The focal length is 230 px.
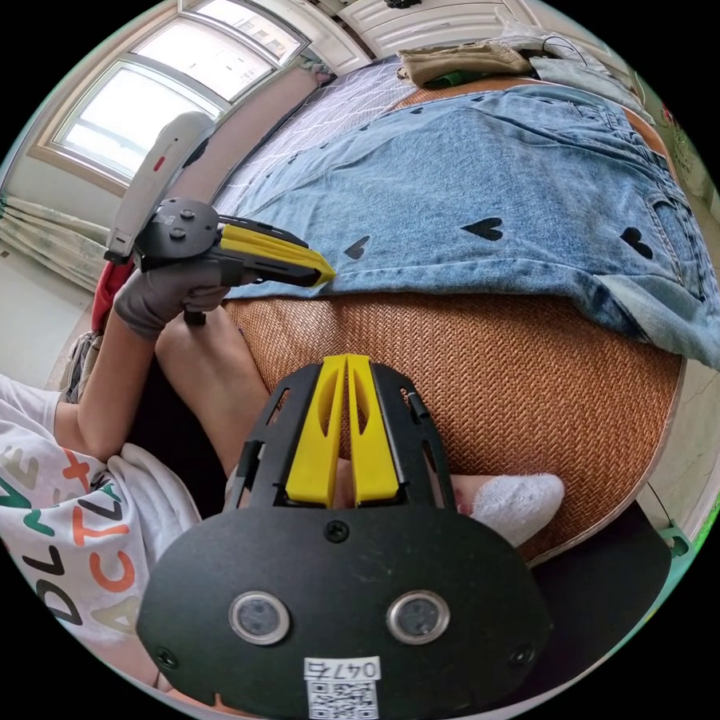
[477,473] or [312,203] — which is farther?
[312,203]

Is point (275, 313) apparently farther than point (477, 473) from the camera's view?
Yes

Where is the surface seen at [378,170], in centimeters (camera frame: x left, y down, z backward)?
(-3.2, -31.1, -29.6)

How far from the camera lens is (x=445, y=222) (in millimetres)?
203

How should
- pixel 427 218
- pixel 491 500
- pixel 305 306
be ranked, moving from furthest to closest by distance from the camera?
pixel 305 306
pixel 427 218
pixel 491 500

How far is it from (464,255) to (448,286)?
0.124 ft

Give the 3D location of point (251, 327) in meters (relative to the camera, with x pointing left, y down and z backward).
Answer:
(0.191, -0.057, -0.368)

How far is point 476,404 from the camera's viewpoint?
0.155 meters

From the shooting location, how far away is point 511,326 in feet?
0.515

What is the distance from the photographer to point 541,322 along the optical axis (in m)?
0.144

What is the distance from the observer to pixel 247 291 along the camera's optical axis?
0.398 m

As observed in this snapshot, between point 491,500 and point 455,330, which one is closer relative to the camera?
point 491,500

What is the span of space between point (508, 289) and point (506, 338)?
1.55 inches

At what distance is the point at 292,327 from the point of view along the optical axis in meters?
0.306

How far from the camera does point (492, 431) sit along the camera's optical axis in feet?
0.468

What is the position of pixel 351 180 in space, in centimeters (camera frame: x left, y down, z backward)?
(1.4, -32.2, -33.2)

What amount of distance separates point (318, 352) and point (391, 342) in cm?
9.4

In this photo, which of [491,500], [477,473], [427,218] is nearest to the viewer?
[491,500]

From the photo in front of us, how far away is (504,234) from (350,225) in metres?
0.214

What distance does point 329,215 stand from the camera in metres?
0.333

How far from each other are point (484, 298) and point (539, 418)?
10.7cm

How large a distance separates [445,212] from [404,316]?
12.8cm

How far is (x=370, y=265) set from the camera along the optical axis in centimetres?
25.0
